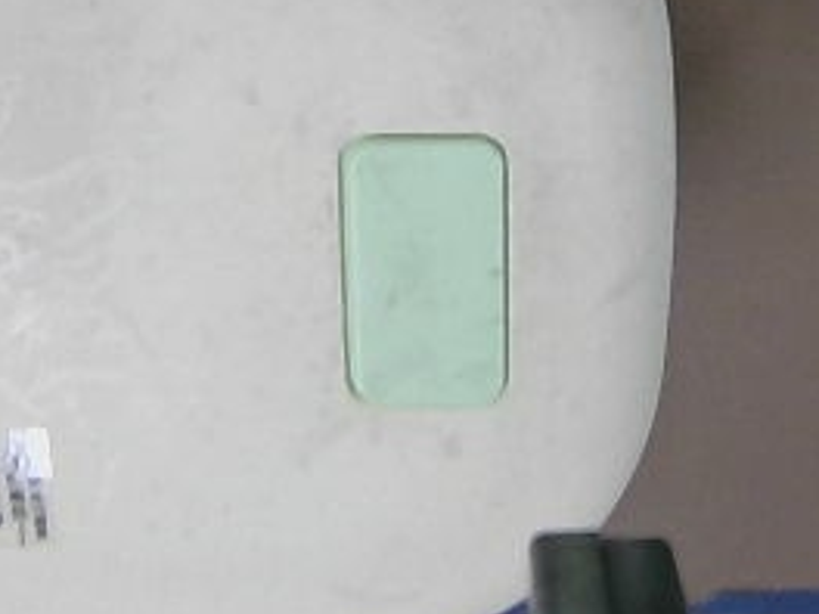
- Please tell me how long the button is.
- 4.4cm.
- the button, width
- 2.5cm.
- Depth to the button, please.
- 21.9cm.
